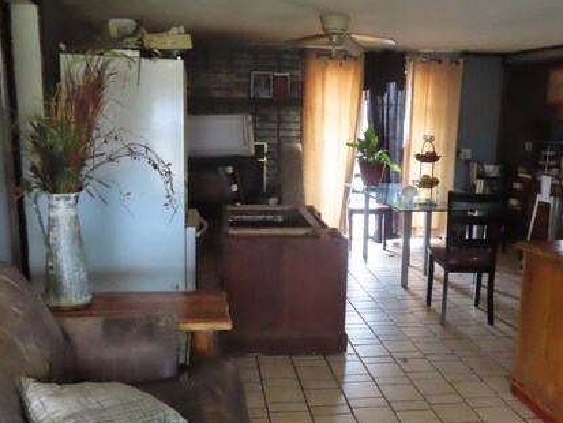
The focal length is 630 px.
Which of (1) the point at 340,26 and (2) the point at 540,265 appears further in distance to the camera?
(1) the point at 340,26

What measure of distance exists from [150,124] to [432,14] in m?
2.10

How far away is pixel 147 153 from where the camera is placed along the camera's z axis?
10.5ft

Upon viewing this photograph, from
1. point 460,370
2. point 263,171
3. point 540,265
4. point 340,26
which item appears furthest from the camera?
point 263,171

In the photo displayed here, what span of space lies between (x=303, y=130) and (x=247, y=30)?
1.39 m

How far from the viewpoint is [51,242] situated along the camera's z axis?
2543mm

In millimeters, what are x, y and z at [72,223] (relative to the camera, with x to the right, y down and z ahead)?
(-821, 49, 2541)

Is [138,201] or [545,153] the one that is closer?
[138,201]

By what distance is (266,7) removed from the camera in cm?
413

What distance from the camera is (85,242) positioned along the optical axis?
324cm

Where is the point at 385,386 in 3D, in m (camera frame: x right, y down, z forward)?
(0.53, 0.90, 3.14)

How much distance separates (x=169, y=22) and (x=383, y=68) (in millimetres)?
2434

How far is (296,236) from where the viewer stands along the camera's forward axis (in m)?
3.57

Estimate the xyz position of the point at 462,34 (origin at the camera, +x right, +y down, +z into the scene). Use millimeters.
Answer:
(1496, -1452, 5150)

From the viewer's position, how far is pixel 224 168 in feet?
18.6

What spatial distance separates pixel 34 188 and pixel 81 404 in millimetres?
1264

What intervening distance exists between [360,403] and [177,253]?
1.21 meters

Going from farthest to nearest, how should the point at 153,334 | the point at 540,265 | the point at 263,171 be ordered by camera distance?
the point at 263,171 > the point at 540,265 > the point at 153,334

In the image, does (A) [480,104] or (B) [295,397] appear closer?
(B) [295,397]

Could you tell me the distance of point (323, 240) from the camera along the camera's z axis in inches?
137

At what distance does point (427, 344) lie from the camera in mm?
3743

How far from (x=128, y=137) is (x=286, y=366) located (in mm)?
1457

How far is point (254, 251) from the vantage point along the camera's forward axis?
350 cm
